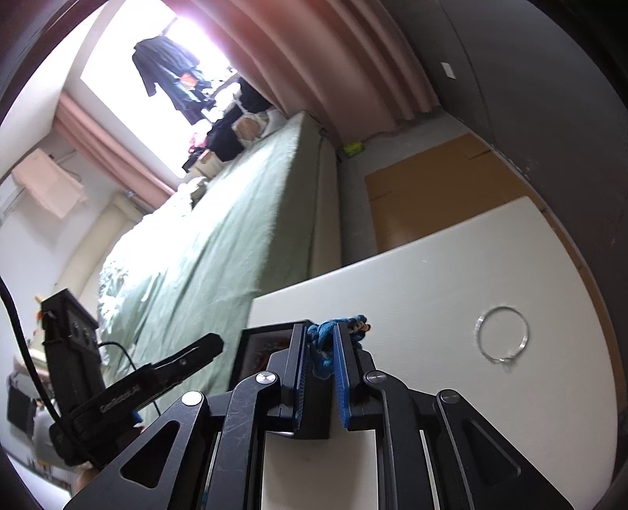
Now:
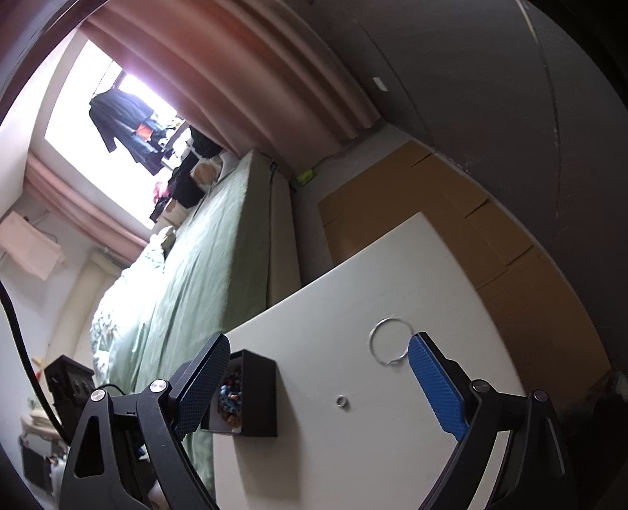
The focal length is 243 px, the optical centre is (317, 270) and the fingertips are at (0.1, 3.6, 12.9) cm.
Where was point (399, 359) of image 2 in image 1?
[512, 357]
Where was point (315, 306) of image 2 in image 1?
[396, 280]
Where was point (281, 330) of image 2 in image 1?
[348, 300]
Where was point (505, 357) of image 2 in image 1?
[611, 376]
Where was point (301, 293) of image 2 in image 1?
[372, 263]
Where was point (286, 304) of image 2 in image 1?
[353, 272]
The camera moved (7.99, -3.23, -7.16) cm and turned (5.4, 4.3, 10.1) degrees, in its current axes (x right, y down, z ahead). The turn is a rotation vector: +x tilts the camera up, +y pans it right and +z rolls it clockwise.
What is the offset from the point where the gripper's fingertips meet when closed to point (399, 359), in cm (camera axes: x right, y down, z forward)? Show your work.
Match in image 1: (512, 357)
Lens distortion: too large to triangulate
Estimated depth ≈ 22.1 cm
Right of the camera ≈ 8.2 cm
Down from the camera ≈ 8.9 cm
From the fingertips = (right, down, depth) − fingertips = (8.2, 8.9, 22.1) − (0.1, 3.6, 12.9) = (8.1, 5.3, 9.2) cm
Between the fingers? no
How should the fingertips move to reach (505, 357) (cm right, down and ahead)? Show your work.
Match in image 1: (611, 376)
Lens distortion: too large to triangulate
Estimated depth ≈ 15.0 cm
Right of the camera ≈ 16.0 cm
Down from the camera ≈ 7.4 cm
From the fingertips = (right, down, depth) − fingertips = (16.0, 7.4, 15.0) − (0.1, 3.6, 12.9) = (15.9, 3.8, 2.1) cm
Between the fingers? no
